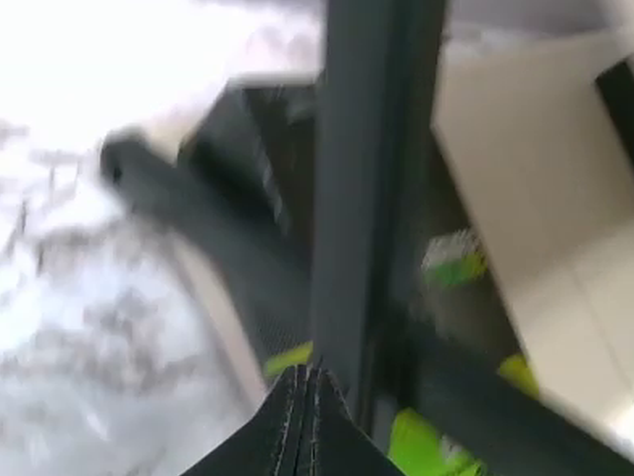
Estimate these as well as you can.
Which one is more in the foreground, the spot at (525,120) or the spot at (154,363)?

The spot at (154,363).

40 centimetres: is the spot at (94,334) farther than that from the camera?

Nope.

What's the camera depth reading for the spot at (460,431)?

~15.7 centimetres.

